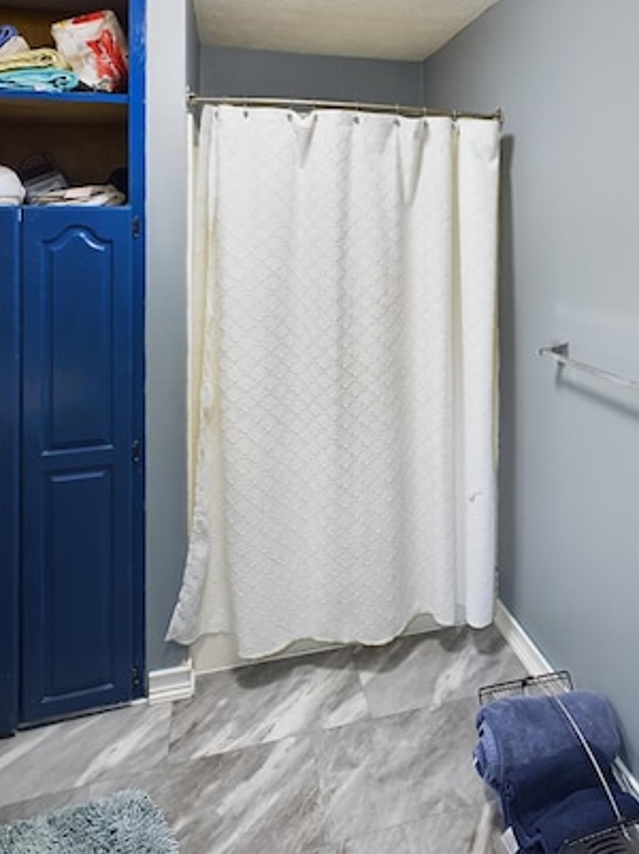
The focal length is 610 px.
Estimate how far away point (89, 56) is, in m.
1.888
